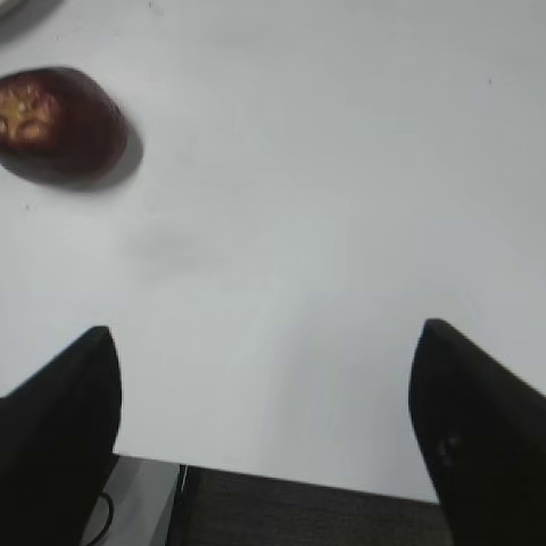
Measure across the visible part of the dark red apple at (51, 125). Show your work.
True size ≈ 5.7 cm
Edges: (36, 171), (72, 69)
Apparent size = √((72 − 36)² + (171 − 69)²) = 108 px
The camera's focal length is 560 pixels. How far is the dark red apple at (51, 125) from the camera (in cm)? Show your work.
Depth = focal length × true size ÷ apparent size = 560 × 5.7 ÷ 108 = 29.6 cm
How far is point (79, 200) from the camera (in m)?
0.353
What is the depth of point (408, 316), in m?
0.361
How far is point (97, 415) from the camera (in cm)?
10.5
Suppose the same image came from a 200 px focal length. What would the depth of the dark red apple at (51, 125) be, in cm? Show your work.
Depth = focal length × true size ÷ apparent size = 200 × 5.7 ÷ 108 = 10.6 cm
